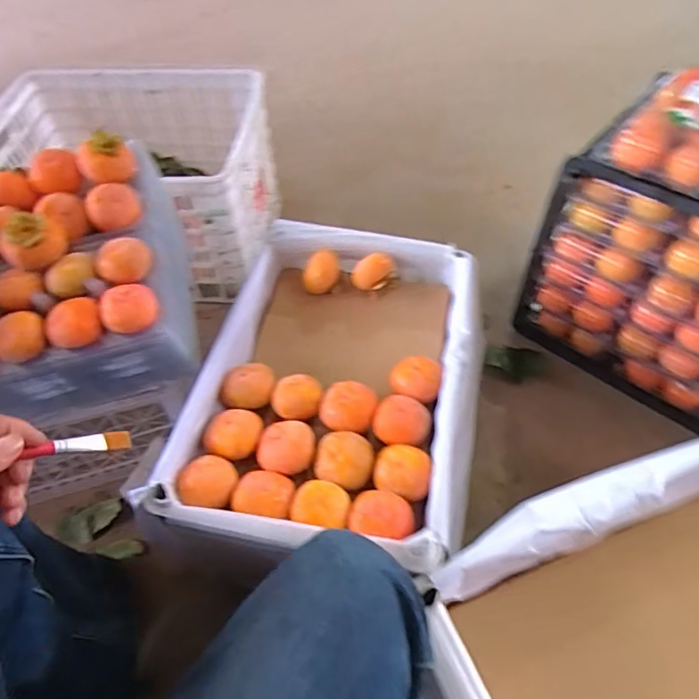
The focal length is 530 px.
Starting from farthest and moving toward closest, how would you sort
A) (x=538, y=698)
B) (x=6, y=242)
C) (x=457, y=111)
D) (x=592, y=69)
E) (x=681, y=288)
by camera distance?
1. (x=457, y=111)
2. (x=592, y=69)
3. (x=681, y=288)
4. (x=6, y=242)
5. (x=538, y=698)

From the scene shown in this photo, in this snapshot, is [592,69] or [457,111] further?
[457,111]

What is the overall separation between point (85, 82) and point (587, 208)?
0.90 meters

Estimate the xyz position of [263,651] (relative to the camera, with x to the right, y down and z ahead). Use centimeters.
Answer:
(-5.7, 20.1, 35.5)

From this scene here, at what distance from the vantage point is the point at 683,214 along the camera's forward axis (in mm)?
639

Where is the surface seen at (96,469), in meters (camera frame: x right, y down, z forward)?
(-0.357, 0.170, 0.753)

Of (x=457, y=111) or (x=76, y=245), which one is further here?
(x=457, y=111)

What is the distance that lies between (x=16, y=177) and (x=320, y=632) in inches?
23.99

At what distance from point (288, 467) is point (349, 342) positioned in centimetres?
20.3

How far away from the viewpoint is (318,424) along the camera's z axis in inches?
24.65

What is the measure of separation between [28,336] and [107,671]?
0.36 m

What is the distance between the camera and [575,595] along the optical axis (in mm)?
504

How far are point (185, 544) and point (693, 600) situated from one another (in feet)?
1.93

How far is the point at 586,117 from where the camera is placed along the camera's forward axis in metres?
1.18

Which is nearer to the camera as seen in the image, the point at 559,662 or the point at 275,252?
the point at 559,662

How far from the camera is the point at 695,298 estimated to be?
0.69m

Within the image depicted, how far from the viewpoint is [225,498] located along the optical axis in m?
0.53

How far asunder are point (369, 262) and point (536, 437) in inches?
14.68

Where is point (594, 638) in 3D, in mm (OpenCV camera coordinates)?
(223, 264, 486)

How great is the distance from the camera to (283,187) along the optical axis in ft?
3.59

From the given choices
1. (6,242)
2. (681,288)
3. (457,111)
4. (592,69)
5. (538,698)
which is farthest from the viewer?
(457,111)

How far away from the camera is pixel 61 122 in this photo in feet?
3.35

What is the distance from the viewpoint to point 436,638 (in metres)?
0.44
